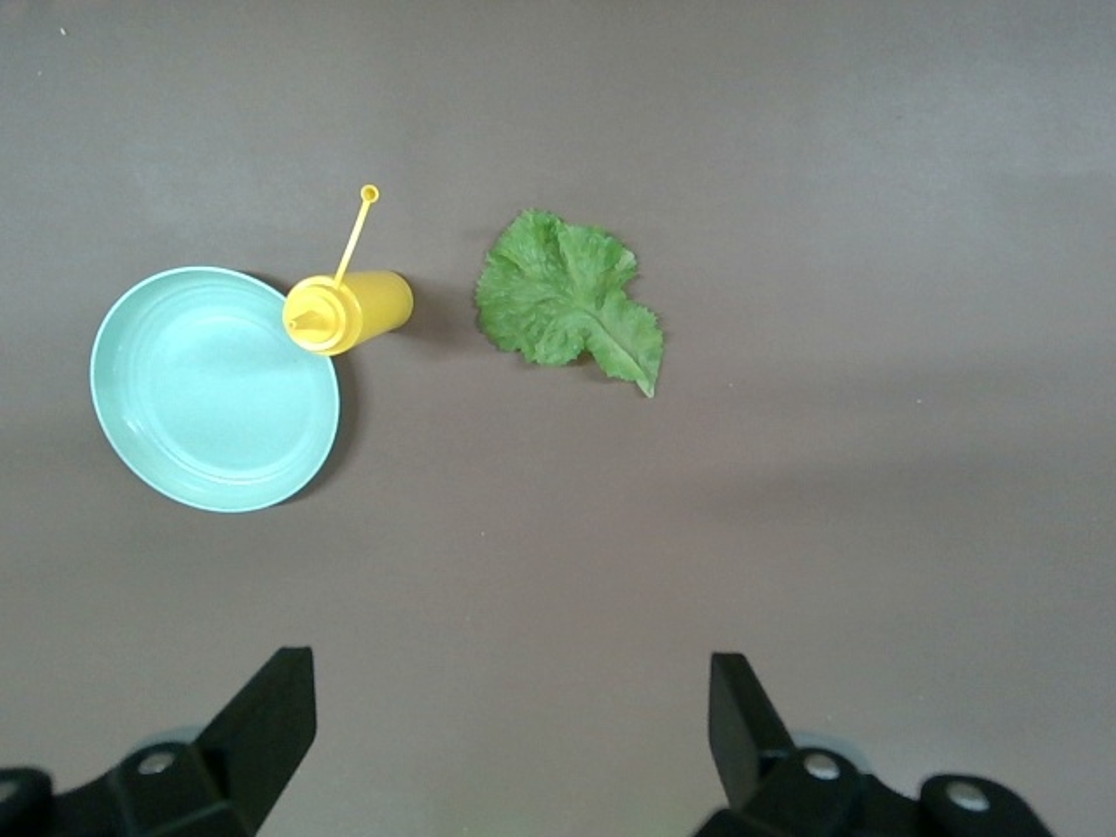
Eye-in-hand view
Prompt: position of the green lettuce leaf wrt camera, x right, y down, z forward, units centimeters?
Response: [-0.8, -9.4, 52.9]

